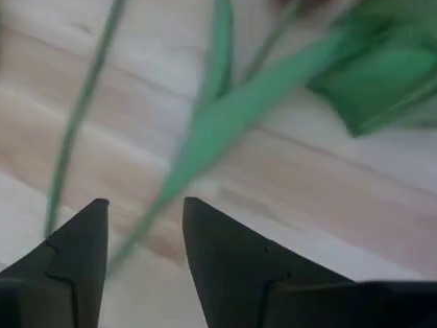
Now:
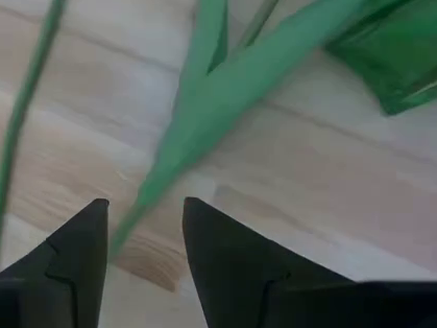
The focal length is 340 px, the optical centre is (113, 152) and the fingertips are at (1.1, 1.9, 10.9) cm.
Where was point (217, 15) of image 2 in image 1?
[222, 58]
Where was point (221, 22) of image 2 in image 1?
[225, 63]
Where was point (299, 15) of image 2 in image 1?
[284, 61]
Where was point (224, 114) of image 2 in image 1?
[225, 133]
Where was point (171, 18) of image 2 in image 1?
[188, 60]
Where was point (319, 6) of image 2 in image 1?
[299, 56]
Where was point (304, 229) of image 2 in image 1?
[286, 224]
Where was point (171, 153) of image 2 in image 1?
[185, 161]
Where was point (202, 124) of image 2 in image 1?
[208, 140]
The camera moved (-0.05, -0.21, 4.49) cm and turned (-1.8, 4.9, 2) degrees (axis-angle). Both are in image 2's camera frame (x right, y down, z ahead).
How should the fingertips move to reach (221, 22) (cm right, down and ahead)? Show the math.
In image 1: (225, 63)
Lens distortion: small
Corrected for the turn = (225, 63) rotated by (1.8, -4.9, -2) degrees = (191, 50)
Parallax in x = 191 - 221 = -30 px
Pixels from centre = 191 - 113 = 78 px
Depth = (focal length · move right - pixels from centre · move ahead) / parallax = (340 · (-0.05) - 78 · 4.49) / (-30) = (-17 - 350.22) / (-30) = -367.22 / (-30) = 12.2 cm
Right of the camera = (x - centre x) · depth / focal length = (221 - 113) · 12.2 / 340 = 3.9 cm
Down from the camera = (y - centre y) · depth / focal length = (22 - 152) · 12.2 / 340 = -4.7 cm
Offset = (right, down, depth) - fingertips = (3.9, -4.7, 12.2) - (1.1, 1.9, 10.9) = (2.8, -6.6, 1.3) cm
Would closing now pinch that exact spot? no
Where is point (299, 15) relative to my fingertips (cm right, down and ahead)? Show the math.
In image 1: (284, 61)
Lens distortion: small
Corrected for the turn = (284, 61) rotated by (1.8, -4.9, -2) degrees = (247, 48)
Parallax in x = 247 - 299 = -52 px
Pixels from centre = 247 - 113 = 134 px
Depth = (focal length · move right - pixels from centre · move ahead) / parallax = (340 · (-0.05) - 134 · 4.49) / (-52) = (-17 - 601.66) / (-52) = -618.66 / (-52) = 11.9 cm
Right of the camera = (x - centre x) · depth / focal length = (299 - 113) · 11.9 / 340 = 6.5 cm
Down from the camera = (y - centre y) · depth / focal length = (15 - 152) · 11.9 / 340 = -4.8 cm
Offset = (right, down, depth) - fingertips = (6.5, -4.8, 11.9) - (1.1, 1.9, 10.9) = (5.4, -6.7, 1.0) cm
Would closing now pinch that exact spot? no
